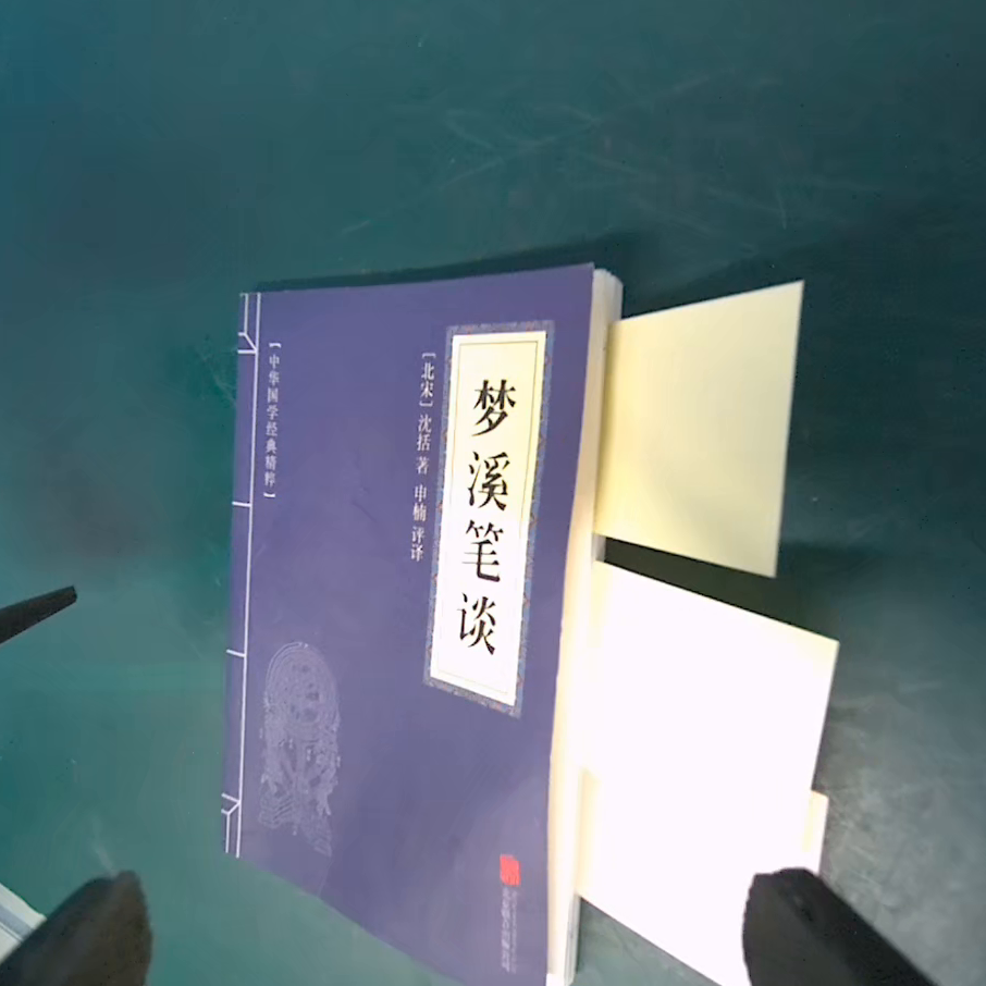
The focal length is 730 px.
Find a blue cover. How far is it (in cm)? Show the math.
Position in the image: (382, 799)
Opposite edges: (374, 933), (418, 283)
Apparent size = √((418 - 374)² + (933 - 283)²) = 651 px
Real size ≈ 19.5 cm
Distance from the camera = focal length × real size / apparent size = 730 × 19.5 / 651 = 21.9 cm
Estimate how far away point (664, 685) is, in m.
0.196
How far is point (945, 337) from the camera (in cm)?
16.6
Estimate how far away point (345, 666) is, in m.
0.241
